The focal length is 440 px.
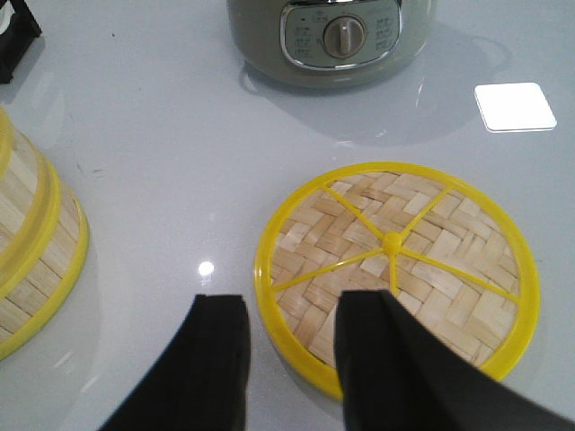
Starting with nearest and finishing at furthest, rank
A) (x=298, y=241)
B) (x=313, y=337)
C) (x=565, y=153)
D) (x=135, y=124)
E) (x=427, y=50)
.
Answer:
1. (x=313, y=337)
2. (x=298, y=241)
3. (x=565, y=153)
4. (x=135, y=124)
5. (x=427, y=50)

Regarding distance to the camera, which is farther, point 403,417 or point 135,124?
point 135,124

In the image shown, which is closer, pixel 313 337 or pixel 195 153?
pixel 313 337

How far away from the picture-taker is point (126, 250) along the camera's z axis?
40.7cm

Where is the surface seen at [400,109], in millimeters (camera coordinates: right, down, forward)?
(128, -105, 492)

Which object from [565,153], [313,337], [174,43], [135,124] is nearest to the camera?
[313,337]

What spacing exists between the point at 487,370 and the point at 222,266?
21.8 cm

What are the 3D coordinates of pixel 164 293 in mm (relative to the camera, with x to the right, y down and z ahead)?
(-102, 75, 376)

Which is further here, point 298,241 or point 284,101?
point 284,101

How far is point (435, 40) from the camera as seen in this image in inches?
22.17

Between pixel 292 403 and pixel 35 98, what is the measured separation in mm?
485

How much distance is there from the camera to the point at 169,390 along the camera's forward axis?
7.8cm

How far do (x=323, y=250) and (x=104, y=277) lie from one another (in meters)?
0.20

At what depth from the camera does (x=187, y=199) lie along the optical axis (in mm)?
438

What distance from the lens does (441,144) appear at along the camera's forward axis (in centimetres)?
45.6

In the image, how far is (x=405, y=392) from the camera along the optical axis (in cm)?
7.9

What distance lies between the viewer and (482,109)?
48.1 centimetres

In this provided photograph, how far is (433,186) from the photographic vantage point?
0.39m

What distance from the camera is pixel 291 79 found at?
1.622 feet

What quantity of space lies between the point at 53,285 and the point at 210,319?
12.53 inches

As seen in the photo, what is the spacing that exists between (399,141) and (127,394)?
13.41 inches

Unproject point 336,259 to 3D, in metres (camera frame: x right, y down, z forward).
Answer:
(0.040, 0.043, 0.343)

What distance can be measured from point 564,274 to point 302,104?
307 millimetres
